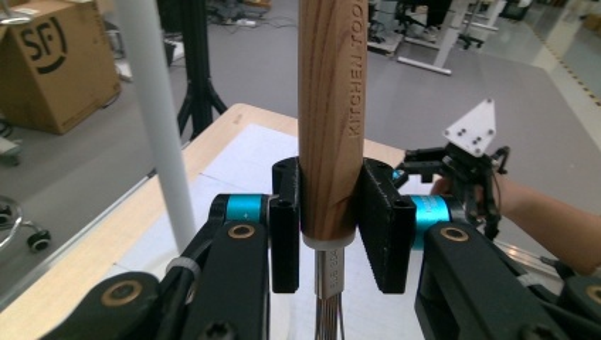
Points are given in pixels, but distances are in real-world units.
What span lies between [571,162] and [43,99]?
3.011m

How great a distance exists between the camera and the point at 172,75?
212.1 cm

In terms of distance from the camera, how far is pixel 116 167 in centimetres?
139.6

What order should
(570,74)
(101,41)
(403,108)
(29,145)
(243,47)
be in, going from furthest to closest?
(570,74) → (243,47) → (403,108) → (101,41) → (29,145)

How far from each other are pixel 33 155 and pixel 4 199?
391 mm

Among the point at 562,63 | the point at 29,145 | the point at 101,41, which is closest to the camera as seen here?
the point at 29,145

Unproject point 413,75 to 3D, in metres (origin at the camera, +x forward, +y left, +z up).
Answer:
(2.710, -0.994, 0.835)

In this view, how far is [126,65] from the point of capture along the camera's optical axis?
2.041 metres

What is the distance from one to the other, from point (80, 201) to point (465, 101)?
8.647ft

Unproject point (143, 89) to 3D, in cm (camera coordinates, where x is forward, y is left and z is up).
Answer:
(16.6, 8.5, 4.3)

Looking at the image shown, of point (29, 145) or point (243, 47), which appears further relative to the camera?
point (243, 47)

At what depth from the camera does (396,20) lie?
353.7cm

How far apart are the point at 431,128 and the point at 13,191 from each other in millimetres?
2226

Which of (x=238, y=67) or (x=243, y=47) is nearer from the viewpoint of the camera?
(x=238, y=67)

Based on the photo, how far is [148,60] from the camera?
15.6cm

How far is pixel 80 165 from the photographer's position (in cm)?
137.3

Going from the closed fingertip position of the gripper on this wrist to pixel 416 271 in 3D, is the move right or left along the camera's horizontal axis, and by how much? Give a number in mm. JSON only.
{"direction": "right", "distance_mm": 162}

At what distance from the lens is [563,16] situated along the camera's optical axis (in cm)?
492.6

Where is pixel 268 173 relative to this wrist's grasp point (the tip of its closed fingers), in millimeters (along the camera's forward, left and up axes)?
(465, 70, 1)

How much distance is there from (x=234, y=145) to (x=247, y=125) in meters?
0.094

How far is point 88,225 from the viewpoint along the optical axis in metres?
1.149

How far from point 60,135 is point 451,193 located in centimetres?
177.2

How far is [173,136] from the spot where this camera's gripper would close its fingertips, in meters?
0.118

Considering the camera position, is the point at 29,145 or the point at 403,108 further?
the point at 403,108

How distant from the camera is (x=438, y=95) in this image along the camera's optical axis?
2477mm

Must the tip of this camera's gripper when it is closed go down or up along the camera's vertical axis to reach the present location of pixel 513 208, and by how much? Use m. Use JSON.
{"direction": "down", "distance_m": 0.050}

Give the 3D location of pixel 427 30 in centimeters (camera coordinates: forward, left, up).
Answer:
(362.7, -150.2, 165.9)
